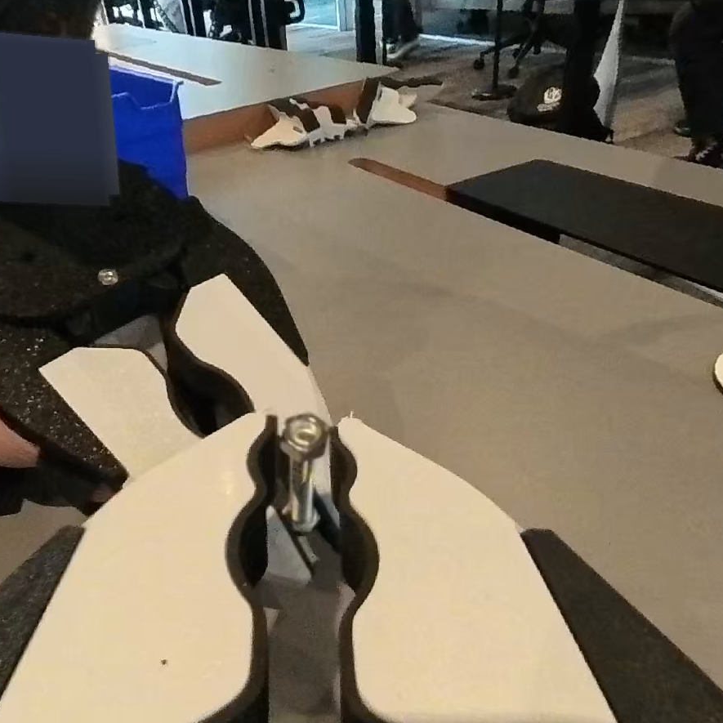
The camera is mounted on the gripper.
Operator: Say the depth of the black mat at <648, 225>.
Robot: The depth is 450 mm.
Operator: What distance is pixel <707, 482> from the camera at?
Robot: Approximately 244 mm.
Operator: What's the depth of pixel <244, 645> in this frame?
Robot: 70 mm.
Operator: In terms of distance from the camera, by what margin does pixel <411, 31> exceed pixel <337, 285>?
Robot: The gap is 4150 mm.
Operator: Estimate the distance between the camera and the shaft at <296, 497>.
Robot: About 163 mm from the camera.
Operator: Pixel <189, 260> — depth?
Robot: 210 mm, roughly.
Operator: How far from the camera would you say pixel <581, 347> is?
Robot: It's 330 mm away.
